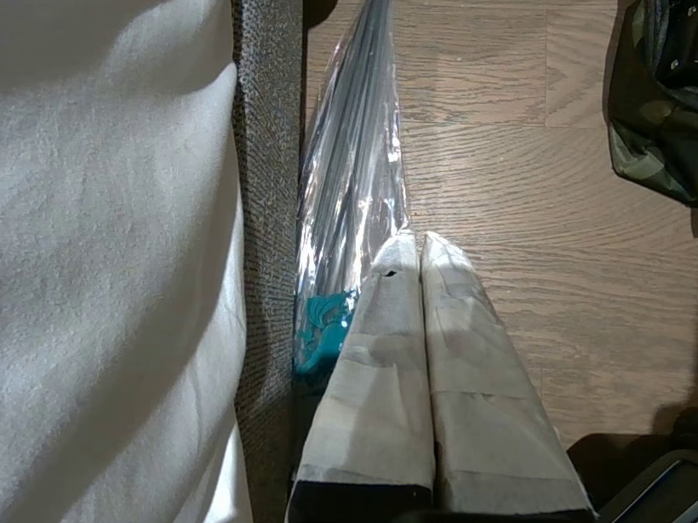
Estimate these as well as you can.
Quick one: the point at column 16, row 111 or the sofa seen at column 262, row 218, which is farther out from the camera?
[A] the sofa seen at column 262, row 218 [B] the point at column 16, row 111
[A]

